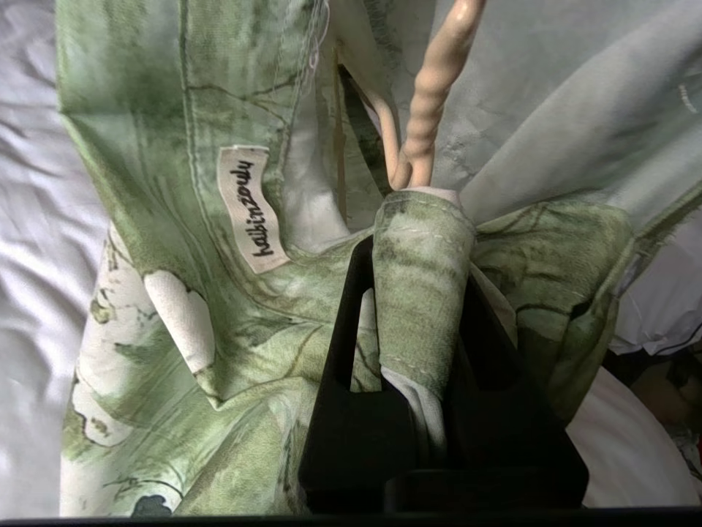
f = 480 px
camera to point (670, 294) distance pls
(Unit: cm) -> 87.8
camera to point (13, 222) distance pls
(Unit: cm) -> 37.4
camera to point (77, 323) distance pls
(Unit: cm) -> 34.6
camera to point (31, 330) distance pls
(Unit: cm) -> 33.2
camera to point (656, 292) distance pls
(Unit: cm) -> 89.4
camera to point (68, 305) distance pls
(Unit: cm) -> 35.2
